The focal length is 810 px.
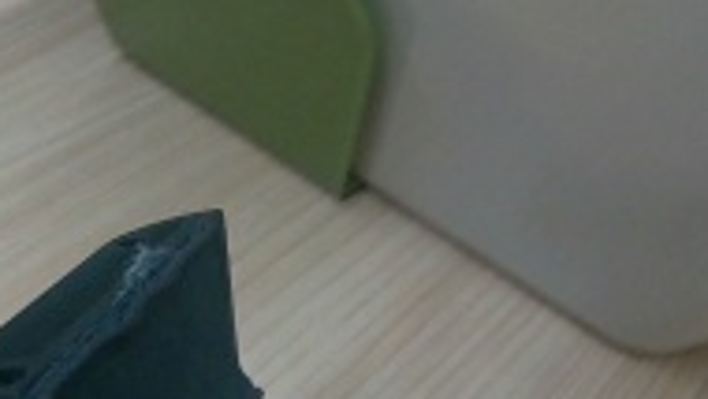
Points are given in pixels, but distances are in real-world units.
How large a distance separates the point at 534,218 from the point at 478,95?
0.106 feet

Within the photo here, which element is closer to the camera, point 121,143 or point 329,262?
point 329,262

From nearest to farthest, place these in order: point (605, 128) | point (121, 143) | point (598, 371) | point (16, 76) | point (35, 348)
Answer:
point (35, 348) → point (605, 128) → point (598, 371) → point (121, 143) → point (16, 76)

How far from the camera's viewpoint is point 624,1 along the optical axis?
12.0cm

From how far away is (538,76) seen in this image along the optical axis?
14.7cm

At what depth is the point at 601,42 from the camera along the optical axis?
129 mm

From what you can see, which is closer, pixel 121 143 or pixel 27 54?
pixel 121 143

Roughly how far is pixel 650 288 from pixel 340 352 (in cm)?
7.7

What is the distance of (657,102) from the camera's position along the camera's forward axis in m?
0.13

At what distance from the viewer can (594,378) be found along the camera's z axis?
18.1cm

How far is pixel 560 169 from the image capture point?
15.9cm

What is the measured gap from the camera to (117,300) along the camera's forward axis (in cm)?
7.3

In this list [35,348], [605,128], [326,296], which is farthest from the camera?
[326,296]

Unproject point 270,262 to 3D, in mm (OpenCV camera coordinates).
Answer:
(-21, 17, 224)

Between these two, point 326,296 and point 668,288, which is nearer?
point 668,288

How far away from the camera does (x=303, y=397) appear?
0.630 feet

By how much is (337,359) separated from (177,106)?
119 mm

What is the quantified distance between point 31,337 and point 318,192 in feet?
0.56

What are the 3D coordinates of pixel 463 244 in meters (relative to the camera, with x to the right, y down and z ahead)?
(0.030, 0.012, 0.216)

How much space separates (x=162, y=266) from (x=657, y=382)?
0.445 ft

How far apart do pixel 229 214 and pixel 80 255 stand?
41mm

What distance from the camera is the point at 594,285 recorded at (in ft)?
0.58

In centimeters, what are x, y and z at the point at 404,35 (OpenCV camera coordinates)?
(1.1, -3.4, 17.1)
